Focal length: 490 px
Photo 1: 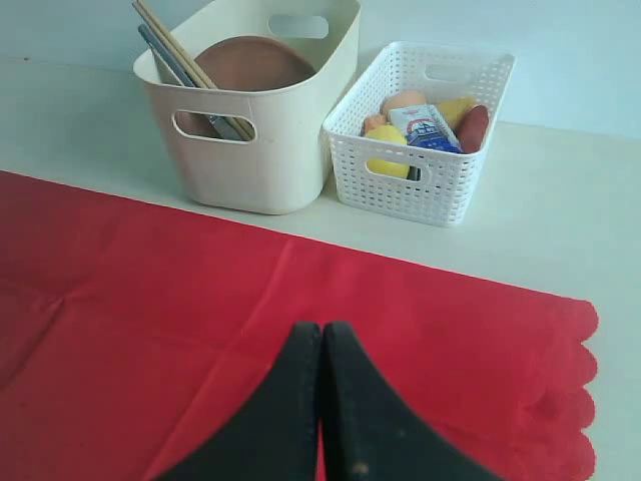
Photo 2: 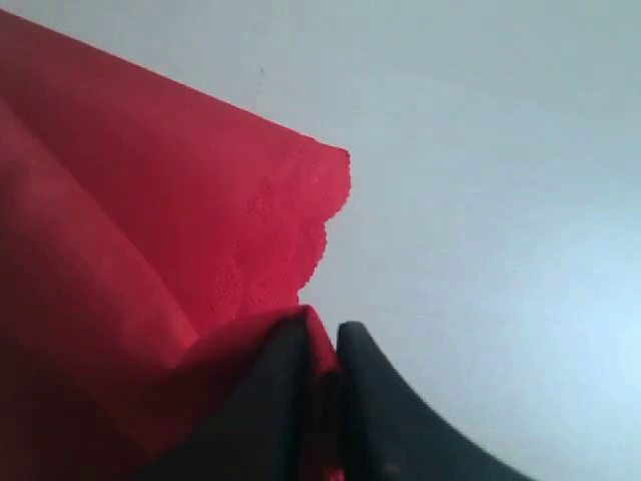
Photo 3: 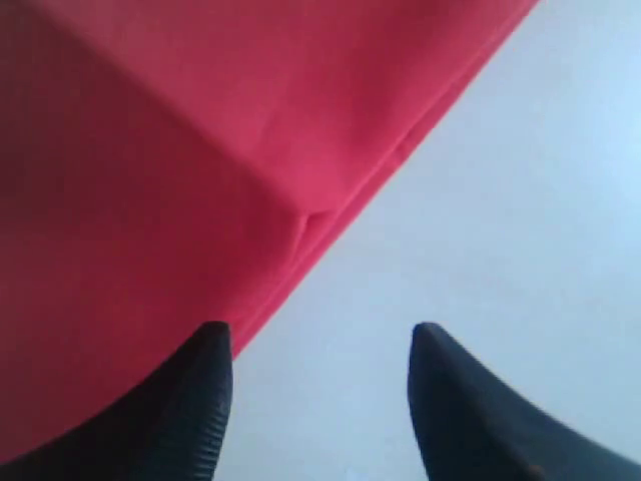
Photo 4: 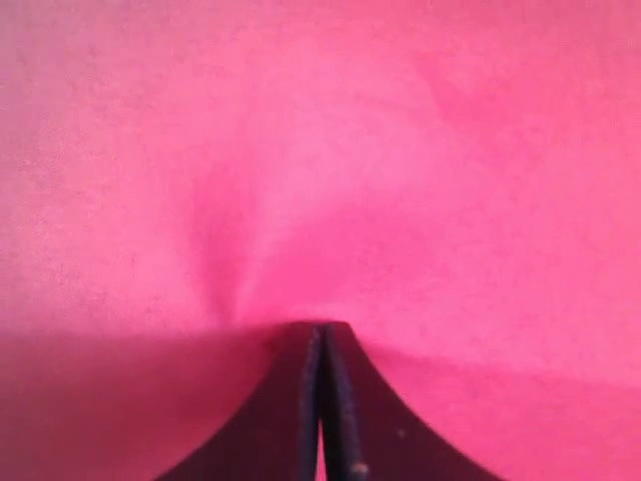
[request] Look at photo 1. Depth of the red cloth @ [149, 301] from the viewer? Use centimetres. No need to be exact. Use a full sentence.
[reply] The range from the camera to the red cloth @ [149, 301] is 42 centimetres.
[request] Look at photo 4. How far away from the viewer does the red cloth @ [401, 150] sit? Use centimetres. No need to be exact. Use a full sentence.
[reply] Seen from the camera, the red cloth @ [401, 150] lies at a depth of 11 centimetres.
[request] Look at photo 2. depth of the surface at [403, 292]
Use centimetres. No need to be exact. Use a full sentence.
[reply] The distance from the camera to the surface at [403, 292] is 24 centimetres.
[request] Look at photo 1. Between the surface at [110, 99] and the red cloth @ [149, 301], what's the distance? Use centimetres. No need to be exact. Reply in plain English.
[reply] Straight-line distance, the surface at [110, 99] to the red cloth @ [149, 301]: 42 centimetres.
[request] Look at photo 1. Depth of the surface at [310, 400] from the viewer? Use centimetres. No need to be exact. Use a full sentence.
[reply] The surface at [310, 400] has a depth from the camera of 8 centimetres.
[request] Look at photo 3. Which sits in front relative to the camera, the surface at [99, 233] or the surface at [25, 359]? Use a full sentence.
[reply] Comparing how far the surface at [99, 233] and the surface at [25, 359] are from the camera, the nearer is the surface at [99, 233].
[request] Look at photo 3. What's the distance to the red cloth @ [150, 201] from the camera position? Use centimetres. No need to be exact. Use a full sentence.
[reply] The camera sees the red cloth @ [150, 201] at a depth of 15 centimetres.
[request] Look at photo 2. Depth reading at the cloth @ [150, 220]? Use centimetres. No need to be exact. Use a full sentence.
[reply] Seen from the camera, the cloth @ [150, 220] lies at a depth of 19 centimetres.
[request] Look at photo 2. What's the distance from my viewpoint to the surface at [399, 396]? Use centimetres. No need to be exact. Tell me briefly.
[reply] The depth at the surface at [399, 396] is 8 centimetres.
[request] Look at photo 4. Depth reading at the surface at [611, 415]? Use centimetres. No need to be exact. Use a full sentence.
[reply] The distance from the camera to the surface at [611, 415] is 12 centimetres.
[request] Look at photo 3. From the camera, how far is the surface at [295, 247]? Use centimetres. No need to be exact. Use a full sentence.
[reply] The camera sees the surface at [295, 247] at a depth of 16 centimetres.
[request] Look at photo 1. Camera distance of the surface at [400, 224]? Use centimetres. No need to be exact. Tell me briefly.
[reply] The depth of the surface at [400, 224] is 48 centimetres.
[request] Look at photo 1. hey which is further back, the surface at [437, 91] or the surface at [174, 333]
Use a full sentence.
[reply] Between the surface at [437, 91] and the surface at [174, 333], the greater distance from the camera belongs to the surface at [437, 91].
